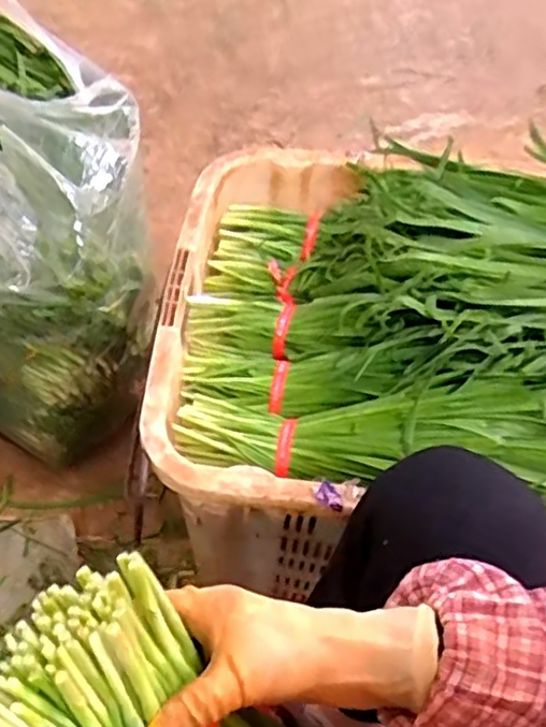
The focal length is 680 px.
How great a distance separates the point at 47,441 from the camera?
92.3cm

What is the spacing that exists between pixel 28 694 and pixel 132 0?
5.934ft

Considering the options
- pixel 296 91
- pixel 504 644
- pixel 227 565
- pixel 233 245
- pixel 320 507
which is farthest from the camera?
pixel 296 91

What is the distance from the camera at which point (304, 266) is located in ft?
2.603

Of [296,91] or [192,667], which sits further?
[296,91]

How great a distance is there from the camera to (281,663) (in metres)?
0.344

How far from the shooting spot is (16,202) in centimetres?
77.0

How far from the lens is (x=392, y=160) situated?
0.830 meters

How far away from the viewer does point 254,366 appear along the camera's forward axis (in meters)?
0.713

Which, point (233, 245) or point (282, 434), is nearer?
point (282, 434)

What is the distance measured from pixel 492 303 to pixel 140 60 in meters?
1.232

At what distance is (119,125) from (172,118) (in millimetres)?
647

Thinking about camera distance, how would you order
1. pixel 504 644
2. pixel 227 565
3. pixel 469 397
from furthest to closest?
pixel 227 565 → pixel 469 397 → pixel 504 644

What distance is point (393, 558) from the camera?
0.519 m

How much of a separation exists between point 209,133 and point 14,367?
810 mm

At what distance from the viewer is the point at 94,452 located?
103.9 centimetres

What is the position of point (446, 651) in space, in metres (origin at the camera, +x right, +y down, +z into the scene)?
(0.091, 0.153, 0.350)

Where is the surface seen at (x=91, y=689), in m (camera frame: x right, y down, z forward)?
(-0.089, 0.161, 0.305)

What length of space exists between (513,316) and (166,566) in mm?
515

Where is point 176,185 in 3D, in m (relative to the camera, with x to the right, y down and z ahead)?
(-0.195, -0.327, 1.420)

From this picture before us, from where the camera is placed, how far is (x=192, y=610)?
0.367 metres

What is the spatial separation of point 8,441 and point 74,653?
74.5 cm

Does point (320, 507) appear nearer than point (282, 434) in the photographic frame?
Yes
